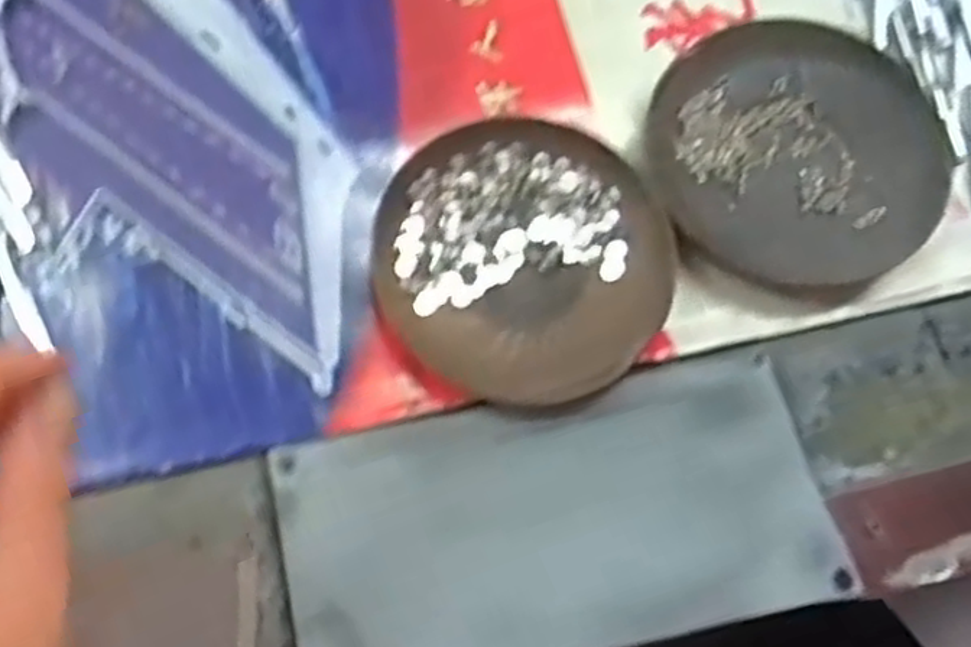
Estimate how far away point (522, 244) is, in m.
0.348
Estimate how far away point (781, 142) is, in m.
0.355
